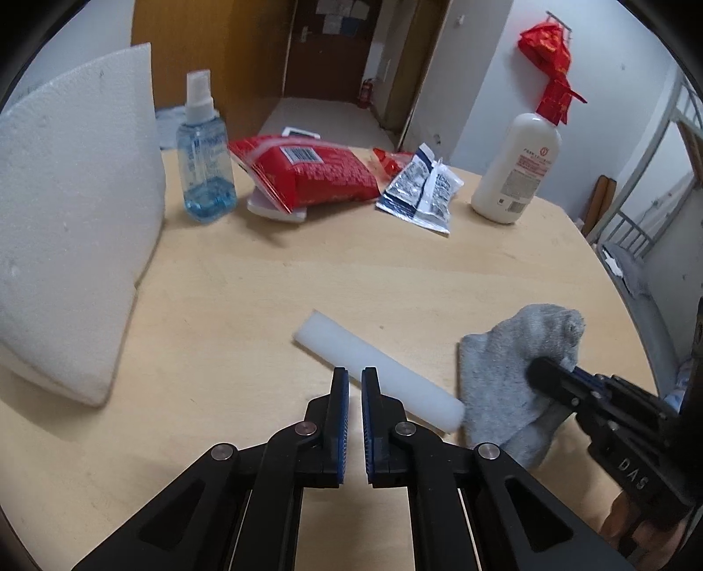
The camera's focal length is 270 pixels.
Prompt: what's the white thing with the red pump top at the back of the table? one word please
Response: bottle

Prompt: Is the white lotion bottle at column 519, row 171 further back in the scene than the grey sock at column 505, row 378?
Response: yep

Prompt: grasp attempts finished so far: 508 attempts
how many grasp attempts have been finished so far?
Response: 508 attempts have been finished so far.

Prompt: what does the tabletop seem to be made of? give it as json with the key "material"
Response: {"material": "wood"}

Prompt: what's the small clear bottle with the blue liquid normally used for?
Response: it's normally used for spraying liquid out as a fine mist.

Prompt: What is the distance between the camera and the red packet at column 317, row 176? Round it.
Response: 18 centimeters

